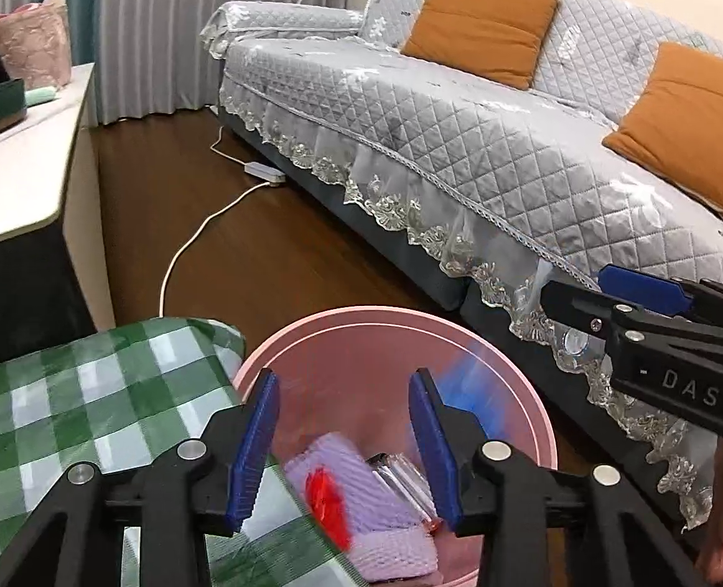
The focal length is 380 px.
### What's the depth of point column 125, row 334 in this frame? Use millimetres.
It's about 234 millimetres away.

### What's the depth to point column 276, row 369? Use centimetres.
Approximately 31.0 centimetres.

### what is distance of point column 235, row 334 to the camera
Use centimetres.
Its depth is about 30.5 centimetres.

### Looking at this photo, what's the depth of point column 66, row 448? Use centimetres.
16.0 centimetres or so.

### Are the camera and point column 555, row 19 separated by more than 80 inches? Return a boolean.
false

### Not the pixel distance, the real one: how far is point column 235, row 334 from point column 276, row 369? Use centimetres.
Best guess: 4.5 centimetres.

